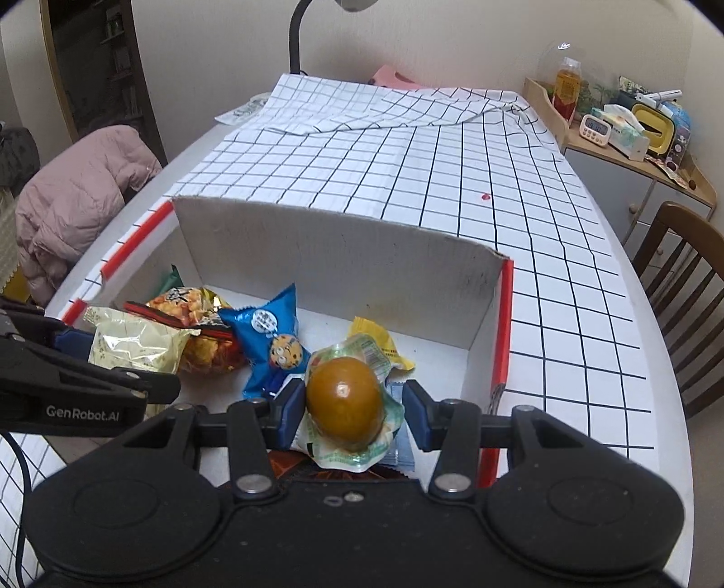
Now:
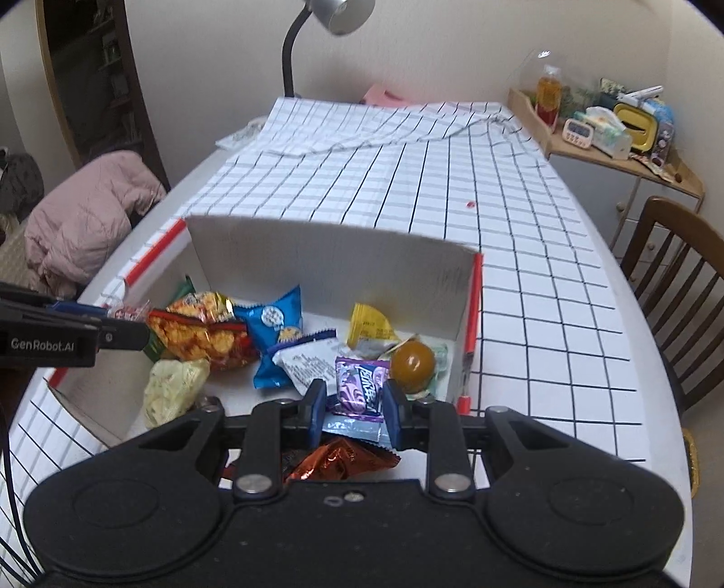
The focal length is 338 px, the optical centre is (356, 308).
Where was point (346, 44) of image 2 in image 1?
[358, 21]
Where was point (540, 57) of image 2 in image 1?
[560, 49]
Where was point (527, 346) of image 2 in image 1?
[545, 359]
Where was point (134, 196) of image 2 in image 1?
[129, 172]
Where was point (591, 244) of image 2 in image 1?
[609, 248]
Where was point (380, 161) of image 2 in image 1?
[389, 145]
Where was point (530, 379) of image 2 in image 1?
[546, 396]
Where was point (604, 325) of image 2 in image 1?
[622, 339]
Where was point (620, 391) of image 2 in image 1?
[635, 412]
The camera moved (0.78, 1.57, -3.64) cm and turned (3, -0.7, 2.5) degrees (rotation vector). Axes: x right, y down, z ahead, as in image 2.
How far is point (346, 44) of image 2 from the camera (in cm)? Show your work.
Match in image 1: (358, 21)
Lens distortion: too large to triangulate
Depth ≈ 77.0 cm
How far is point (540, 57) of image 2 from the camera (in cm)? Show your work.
Match in image 1: (560, 49)
Lens distortion: too large to triangulate
Depth ≈ 62.1 cm
